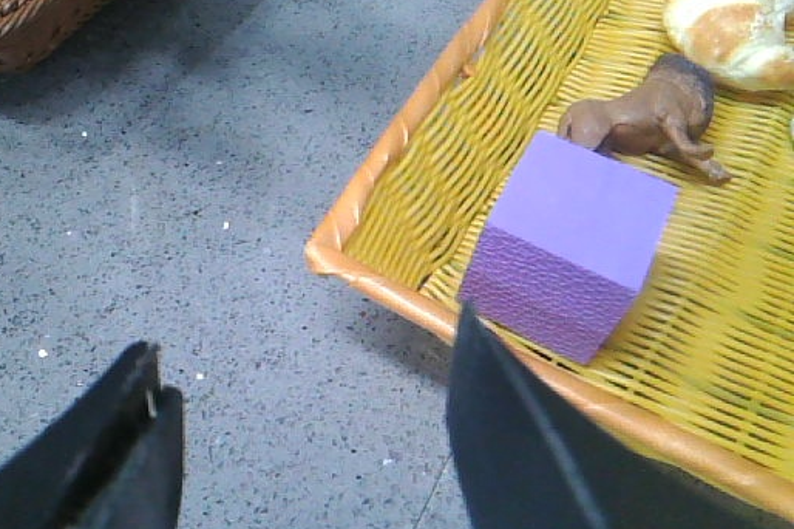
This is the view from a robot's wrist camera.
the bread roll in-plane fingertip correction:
22 centimeters right, 1 centimeter up
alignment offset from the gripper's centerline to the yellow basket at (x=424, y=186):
5 centimeters right / 5 centimeters down
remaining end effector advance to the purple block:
17 centimeters
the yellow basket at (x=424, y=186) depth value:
34 centimeters
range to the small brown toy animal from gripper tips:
32 centimeters
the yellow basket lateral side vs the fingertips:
right
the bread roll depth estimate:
40 centimeters
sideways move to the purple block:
10 centimeters right
